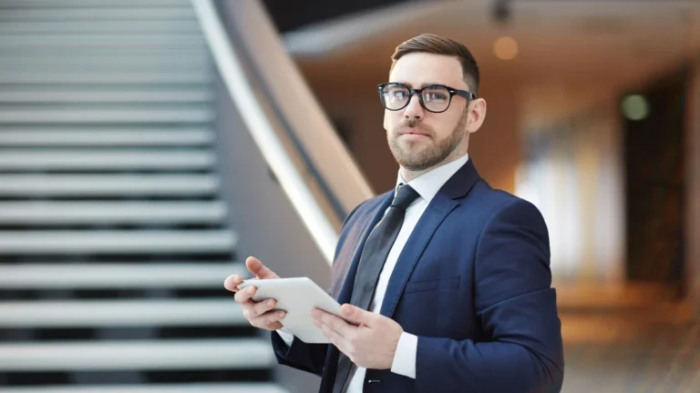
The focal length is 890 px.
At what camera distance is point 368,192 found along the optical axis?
9.21 feet

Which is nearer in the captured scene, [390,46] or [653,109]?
[390,46]

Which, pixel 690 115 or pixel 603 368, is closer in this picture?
pixel 603 368

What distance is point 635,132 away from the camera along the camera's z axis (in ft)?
48.1

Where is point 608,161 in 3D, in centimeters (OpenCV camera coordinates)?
(451, -61, 1557)

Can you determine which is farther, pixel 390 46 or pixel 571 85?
pixel 571 85

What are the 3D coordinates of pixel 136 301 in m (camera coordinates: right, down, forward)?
(-0.94, 0.46, 3.94)

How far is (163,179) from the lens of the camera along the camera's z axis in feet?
15.8

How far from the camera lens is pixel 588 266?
54.1 feet

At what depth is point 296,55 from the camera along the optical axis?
1130 cm

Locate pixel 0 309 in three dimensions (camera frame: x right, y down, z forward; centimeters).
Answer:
(-147, 48, 374)

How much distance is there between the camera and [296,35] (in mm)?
9445

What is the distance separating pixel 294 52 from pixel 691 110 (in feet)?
17.1

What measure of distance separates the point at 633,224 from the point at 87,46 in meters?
10.6

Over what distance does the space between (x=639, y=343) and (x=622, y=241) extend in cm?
703

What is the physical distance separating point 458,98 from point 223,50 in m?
3.40

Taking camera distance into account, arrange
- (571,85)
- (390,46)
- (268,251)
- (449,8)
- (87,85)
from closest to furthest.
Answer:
(268,251), (87,85), (449,8), (390,46), (571,85)

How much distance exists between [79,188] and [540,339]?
12.6 feet

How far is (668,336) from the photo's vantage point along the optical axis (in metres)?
8.63

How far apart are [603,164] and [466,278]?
15054 millimetres

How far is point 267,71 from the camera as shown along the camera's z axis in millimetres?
4324

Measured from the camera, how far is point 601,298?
12.8 meters

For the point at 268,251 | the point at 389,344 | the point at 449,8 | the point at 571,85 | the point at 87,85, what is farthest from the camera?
the point at 571,85
